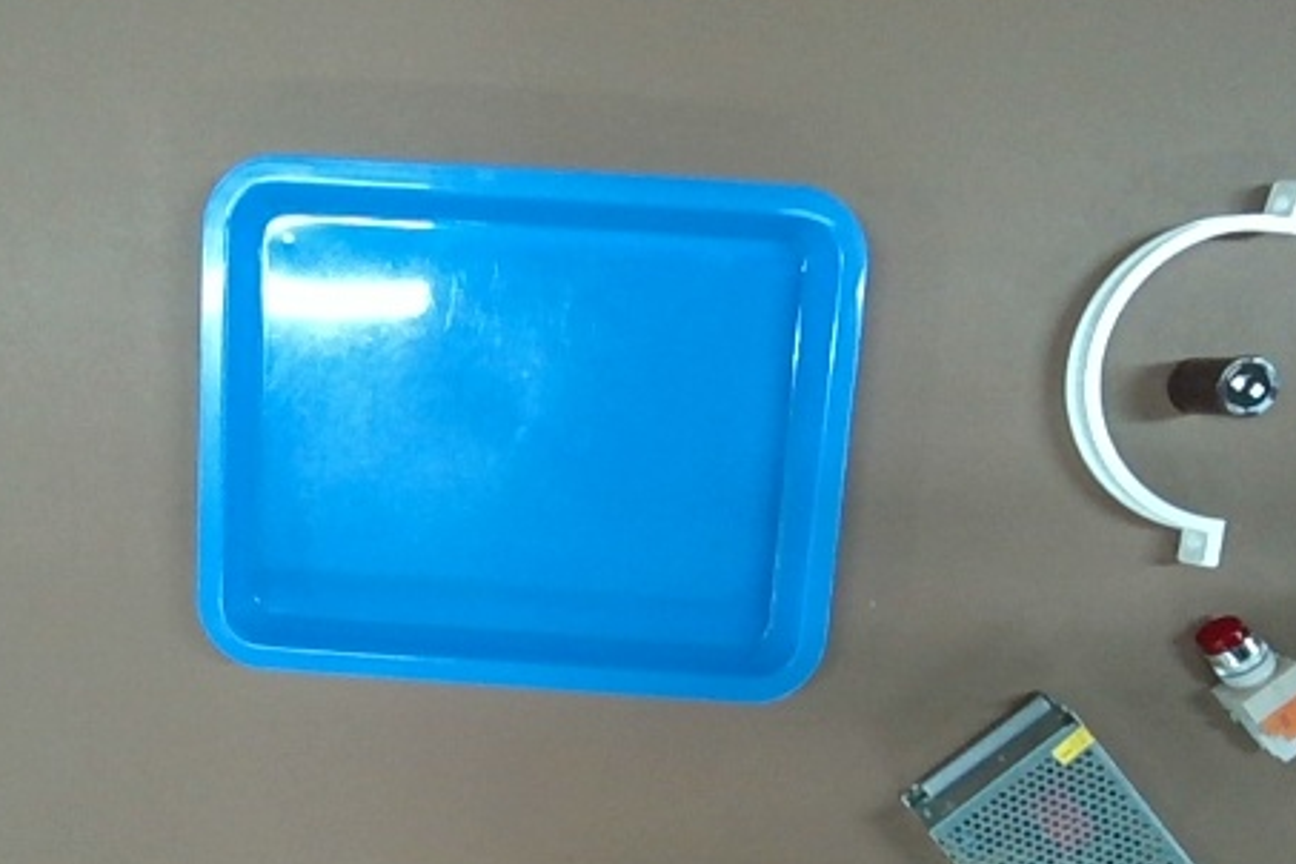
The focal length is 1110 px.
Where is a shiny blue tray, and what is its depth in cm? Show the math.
Position in the image: (524, 421)
Edge pixels: (200, 405), (845, 449)
Size in pixels = √((845 − 200)² + (449 − 405)²) = 646 px
Real size ≈ 33.6 cm
Distance = focal length × real size / size in pixels = 1110 × 33.6 / 646 = 57.7 cm
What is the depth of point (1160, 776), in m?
0.624
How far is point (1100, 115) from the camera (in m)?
0.563
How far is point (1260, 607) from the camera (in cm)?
60.6
